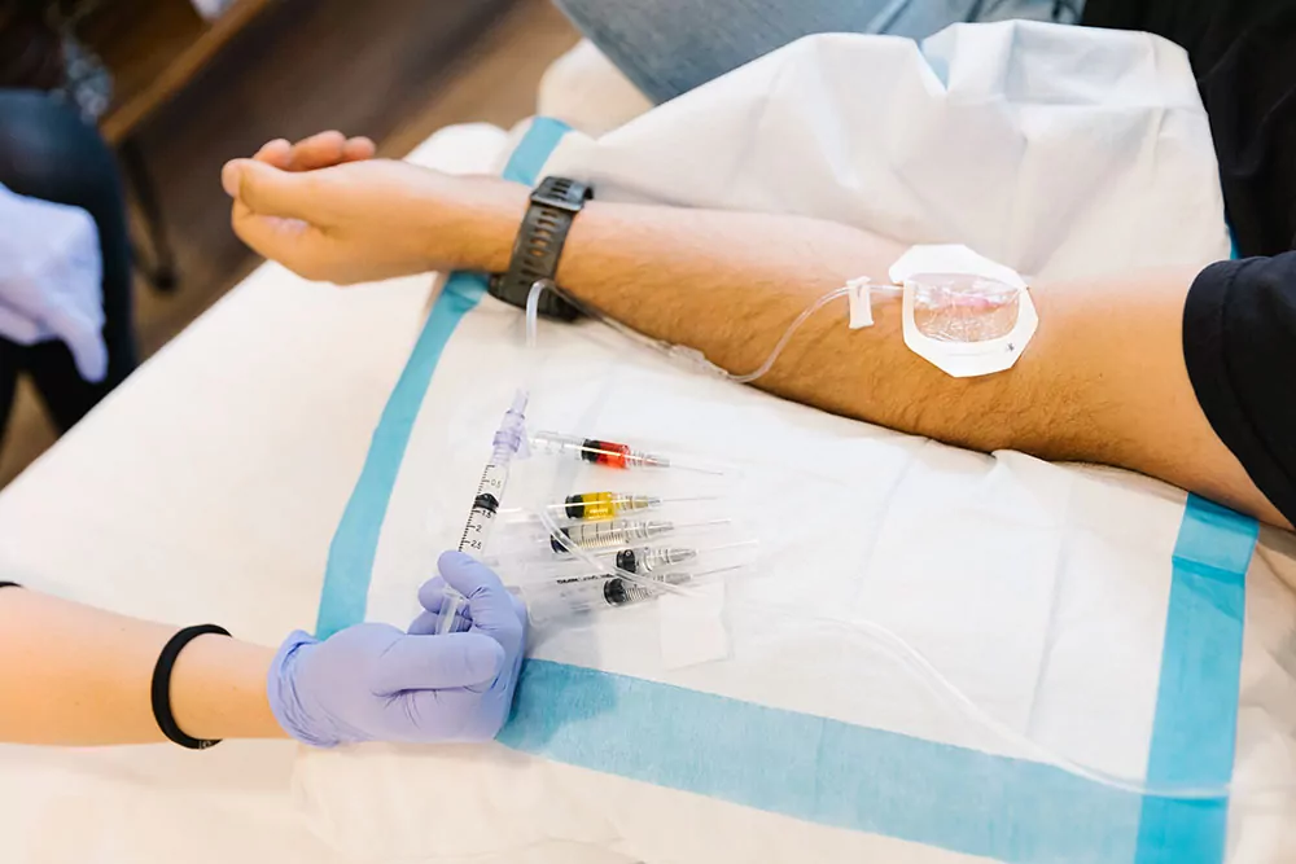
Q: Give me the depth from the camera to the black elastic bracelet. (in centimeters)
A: 78.4 centimeters
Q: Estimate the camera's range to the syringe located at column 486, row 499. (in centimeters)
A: 77.5 centimeters
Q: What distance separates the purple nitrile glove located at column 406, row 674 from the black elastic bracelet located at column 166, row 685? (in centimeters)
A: 15.1 centimeters
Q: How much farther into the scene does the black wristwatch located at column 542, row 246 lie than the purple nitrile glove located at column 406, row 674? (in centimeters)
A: 14.9 centimeters
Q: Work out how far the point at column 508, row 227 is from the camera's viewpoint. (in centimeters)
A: 88.3 centimeters
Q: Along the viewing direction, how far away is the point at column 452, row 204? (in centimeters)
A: 89.3 centimeters
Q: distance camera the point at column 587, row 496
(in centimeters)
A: 76.5 centimeters
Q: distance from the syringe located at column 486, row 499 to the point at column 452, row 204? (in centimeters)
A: 20.8 centimeters
